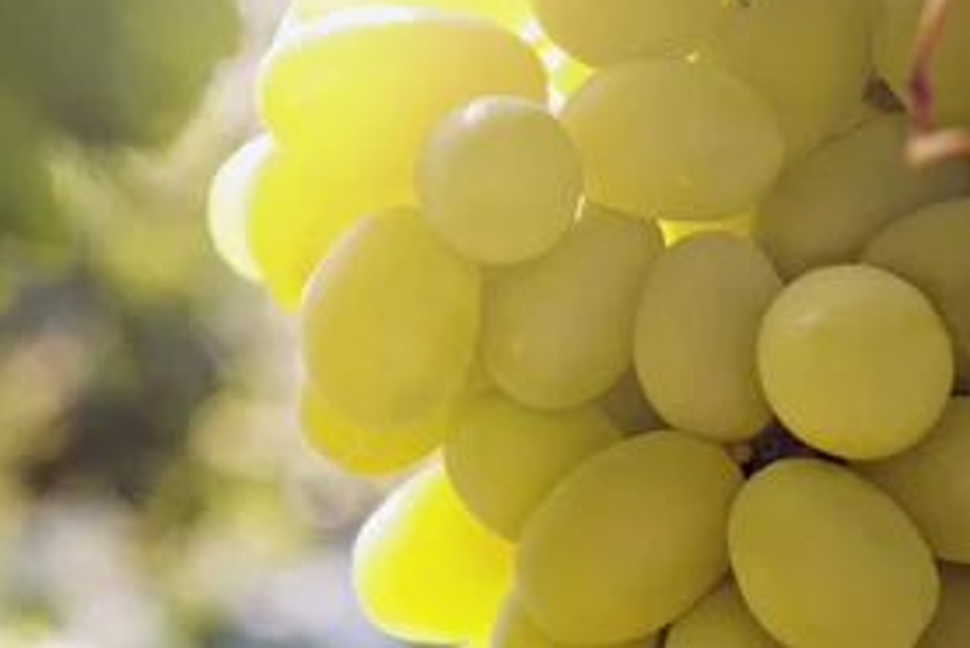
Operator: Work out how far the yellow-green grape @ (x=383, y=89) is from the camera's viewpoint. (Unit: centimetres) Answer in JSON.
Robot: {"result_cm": 37.7}
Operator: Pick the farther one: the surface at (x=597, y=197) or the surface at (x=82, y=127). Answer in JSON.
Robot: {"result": "surface at (x=597, y=197)"}
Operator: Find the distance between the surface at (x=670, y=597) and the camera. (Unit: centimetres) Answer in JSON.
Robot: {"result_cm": 37.5}
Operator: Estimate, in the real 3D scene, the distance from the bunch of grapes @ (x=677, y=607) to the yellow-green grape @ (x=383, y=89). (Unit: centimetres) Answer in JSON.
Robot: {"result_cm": 7.6}
